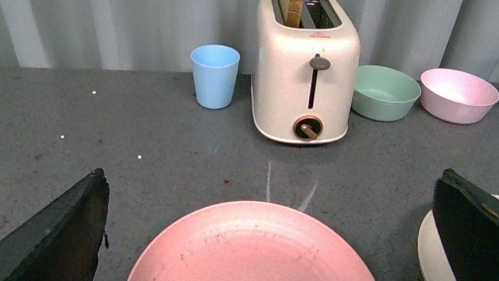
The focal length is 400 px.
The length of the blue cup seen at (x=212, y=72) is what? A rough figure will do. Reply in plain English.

Best guess, 103mm.

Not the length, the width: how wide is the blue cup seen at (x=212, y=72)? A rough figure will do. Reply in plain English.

About 64mm across.

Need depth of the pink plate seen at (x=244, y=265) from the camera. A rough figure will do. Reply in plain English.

Estimated at 396mm.

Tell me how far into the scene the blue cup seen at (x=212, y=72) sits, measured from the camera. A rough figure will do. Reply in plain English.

It's 591mm away.

